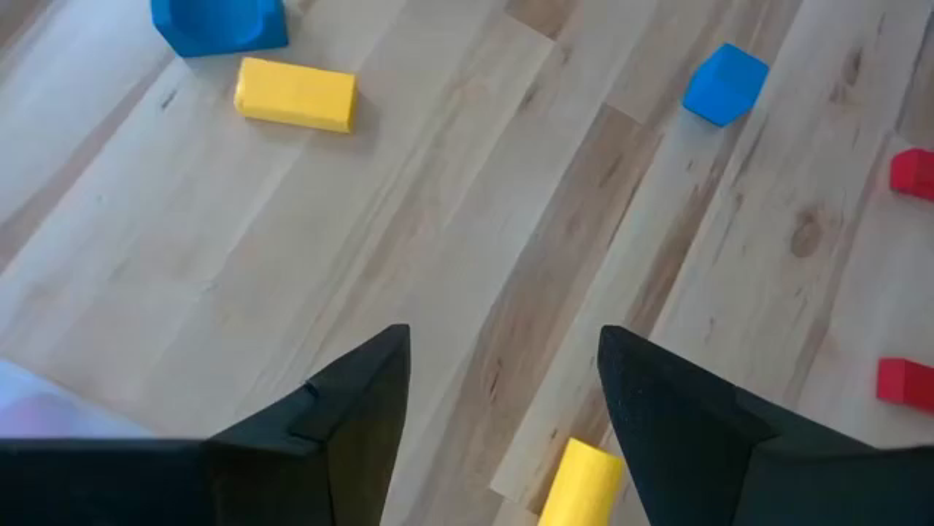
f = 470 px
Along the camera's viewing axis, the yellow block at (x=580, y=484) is 22.9 centimetres out.
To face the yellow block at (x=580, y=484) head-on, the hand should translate 4.3 centimetres right and 12.2 centimetres down.
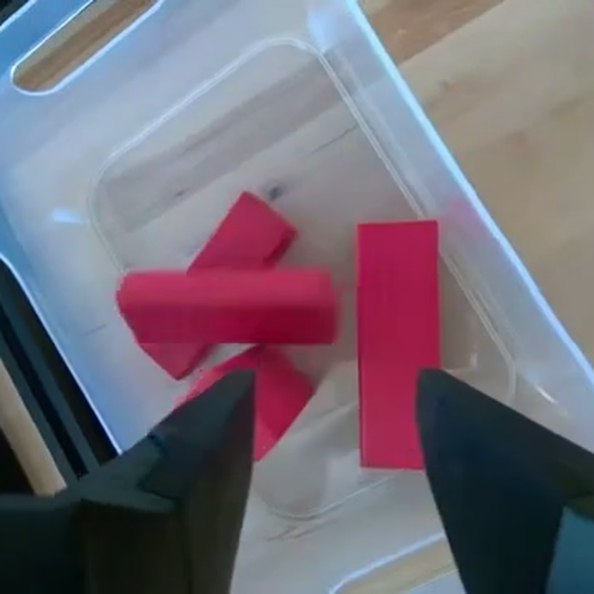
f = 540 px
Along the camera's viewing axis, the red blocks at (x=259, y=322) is 17.3 centimetres out.
